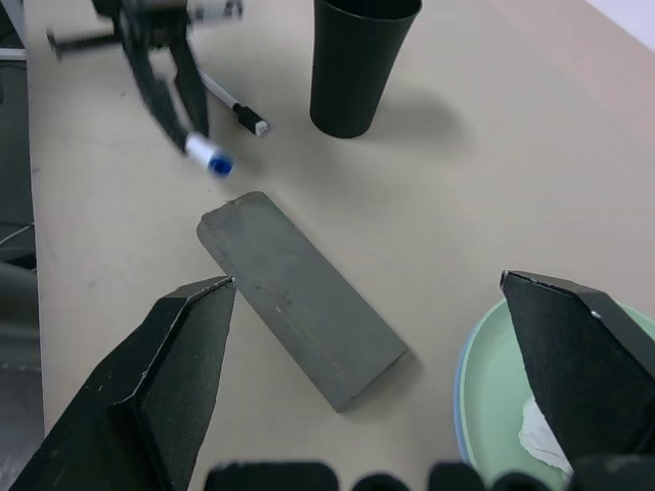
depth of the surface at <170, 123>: 28 cm
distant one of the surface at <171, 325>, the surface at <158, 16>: the surface at <158, 16>
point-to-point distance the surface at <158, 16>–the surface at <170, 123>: 7 cm
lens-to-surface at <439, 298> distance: 29 cm
